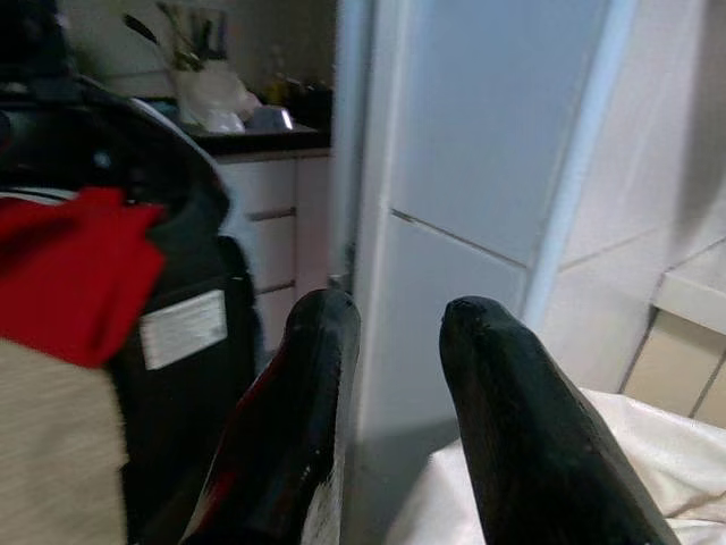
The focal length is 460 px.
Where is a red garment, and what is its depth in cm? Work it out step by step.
Position in the image: (79, 263)
Edge pixels: (81, 191), (81, 366)
Size in pixels = 366 - 191 = 175 px
True size: about 11.7 cm
Distance = focal length * true size / size in pixels = 460 * 11.7 / 175 = 30.8 cm
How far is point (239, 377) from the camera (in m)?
0.436
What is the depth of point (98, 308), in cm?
28.8
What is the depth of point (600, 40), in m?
0.223
